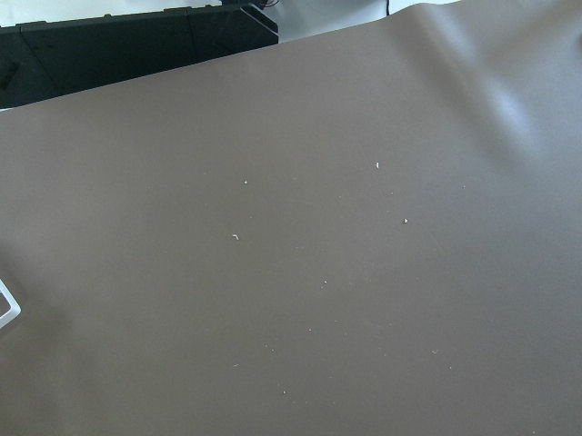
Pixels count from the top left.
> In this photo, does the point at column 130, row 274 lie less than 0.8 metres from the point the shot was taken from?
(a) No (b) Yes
(b) Yes
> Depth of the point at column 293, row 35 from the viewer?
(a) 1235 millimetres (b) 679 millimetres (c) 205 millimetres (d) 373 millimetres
(b) 679 millimetres
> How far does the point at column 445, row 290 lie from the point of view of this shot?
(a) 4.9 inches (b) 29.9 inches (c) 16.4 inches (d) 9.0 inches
(c) 16.4 inches
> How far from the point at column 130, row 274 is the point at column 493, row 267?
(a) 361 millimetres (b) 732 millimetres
(a) 361 millimetres
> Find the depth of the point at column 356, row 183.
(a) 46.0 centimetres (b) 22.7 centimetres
(a) 46.0 centimetres
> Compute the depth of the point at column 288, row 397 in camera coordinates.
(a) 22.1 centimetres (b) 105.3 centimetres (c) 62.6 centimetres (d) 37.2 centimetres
(d) 37.2 centimetres
